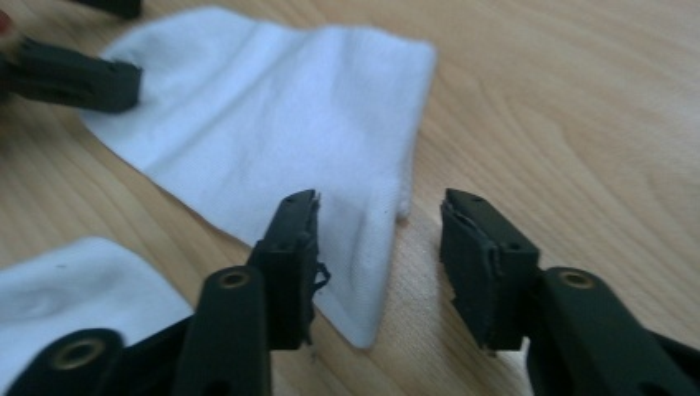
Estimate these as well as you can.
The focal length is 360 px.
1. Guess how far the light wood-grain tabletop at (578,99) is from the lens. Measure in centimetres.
13.1 centimeters
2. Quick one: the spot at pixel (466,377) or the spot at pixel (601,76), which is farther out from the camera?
The spot at pixel (601,76)
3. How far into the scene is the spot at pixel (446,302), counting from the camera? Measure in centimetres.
10.9 centimeters
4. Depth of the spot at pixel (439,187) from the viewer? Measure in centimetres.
12.5 centimeters
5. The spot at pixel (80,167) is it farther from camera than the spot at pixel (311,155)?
Yes
